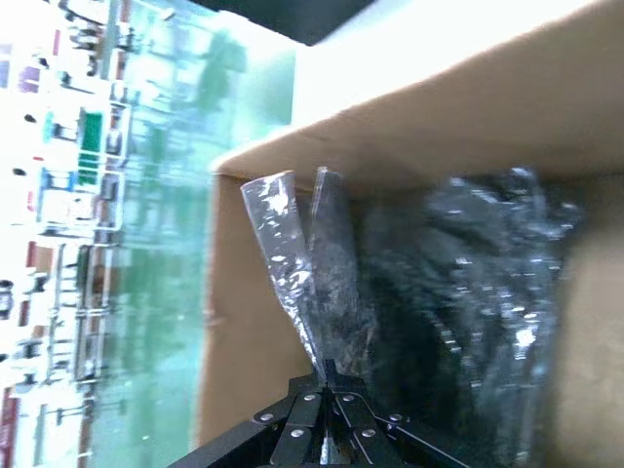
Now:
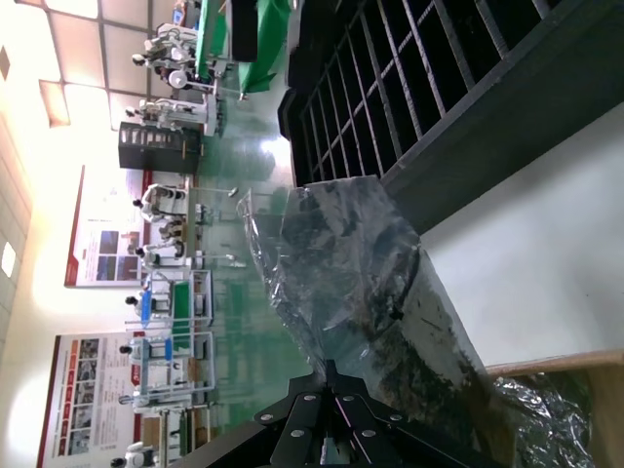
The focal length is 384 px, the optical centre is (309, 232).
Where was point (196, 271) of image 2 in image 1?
[114, 103]
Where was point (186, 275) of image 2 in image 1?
[101, 105]
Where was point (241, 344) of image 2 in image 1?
[152, 191]
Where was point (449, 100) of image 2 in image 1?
out of view
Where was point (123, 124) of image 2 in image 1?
out of view
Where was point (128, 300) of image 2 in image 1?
[25, 117]
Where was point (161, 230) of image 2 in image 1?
[71, 38]
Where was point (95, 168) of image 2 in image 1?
out of view
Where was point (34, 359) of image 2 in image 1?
out of view
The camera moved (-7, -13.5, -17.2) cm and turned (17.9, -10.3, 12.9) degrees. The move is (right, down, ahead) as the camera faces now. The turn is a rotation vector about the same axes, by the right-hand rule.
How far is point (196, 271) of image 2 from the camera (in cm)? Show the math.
Match in image 1: (114, 103)
Lens distortion: small
Corrected for the turn = (114, 103) rotated by (-17.9, 10.3, -12.9) degrees = (191, 265)
Parallax in y = 265 − 271 = -6 px, too small to triangulate
Estimated depth ≈ 665.1 cm
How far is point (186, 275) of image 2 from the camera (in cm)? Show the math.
Match in image 1: (101, 105)
Lens distortion: small
Corrected for the turn = (101, 105) rotated by (-17.9, 10.3, -12.9) degrees = (181, 270)
Parallax in x = 181 − 186 = -5 px, too small to triangulate
Estimated depth ≈ 674.0 cm
